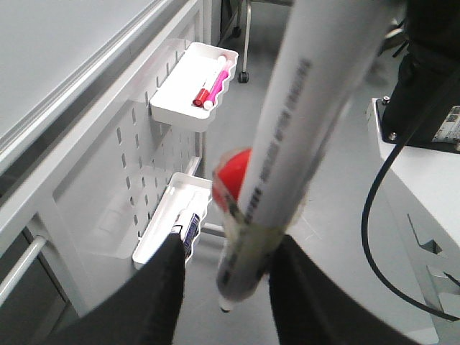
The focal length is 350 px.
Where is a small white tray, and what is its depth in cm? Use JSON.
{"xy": [173, 108], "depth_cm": 49.0}
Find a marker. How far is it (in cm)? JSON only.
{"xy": [203, 93], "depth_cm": 52.8}
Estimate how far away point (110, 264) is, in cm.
47.6
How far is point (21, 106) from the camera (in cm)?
24.6
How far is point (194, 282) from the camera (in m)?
1.036
